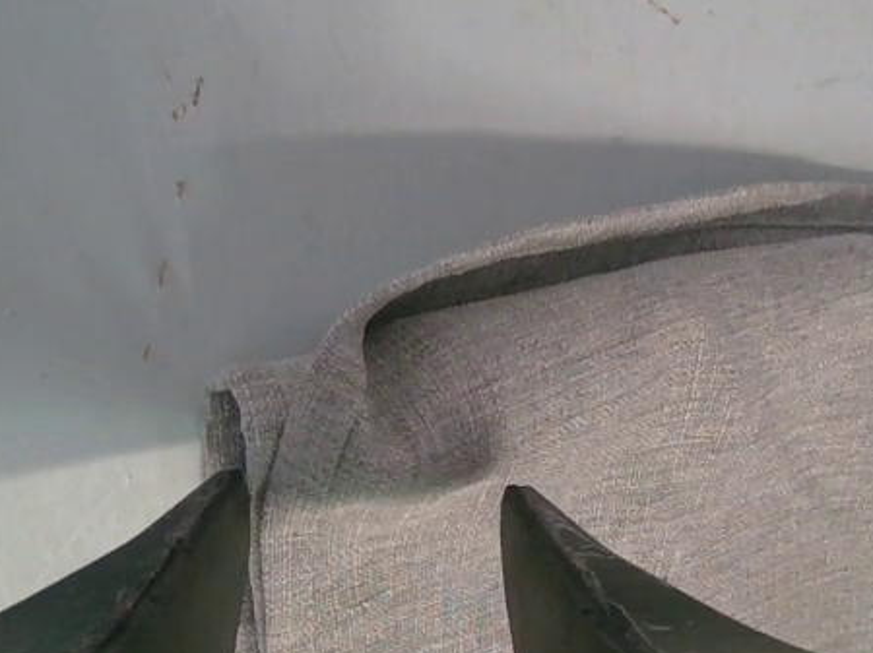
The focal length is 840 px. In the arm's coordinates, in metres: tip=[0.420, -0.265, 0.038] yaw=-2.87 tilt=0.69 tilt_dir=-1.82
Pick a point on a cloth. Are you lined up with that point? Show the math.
Cloth: at (794, 373)
Spot straight below the gripper: (354, 488)
Error right in the picture ≈ 0.111 m
Error up in the picture ≈ 0.010 m
Picture right, in the arm's axes = (cos(yaw), sin(yaw)) = (cos(-2.87), sin(-2.87)) = (-0.963, -0.268)
Picture up, in the arm's axes = (-sin(yaw), cos(yaw)) = (0.268, -0.963)
Move = error right × picture right + error up × picture up = 0.111 × (-0.963, -0.268) + 0.010 × (0.268, -0.963) = (-0.104, -0.039) m
Goal = tip + move = (0.420, -0.265) + (-0.104, -0.039) = (0.316, -0.304) m
Distance to move = √((-0.104)² + (-0.039)²) = 0.111 m
Lined up (within 0.02 m)? 0.111 ≥ 0.02, so no
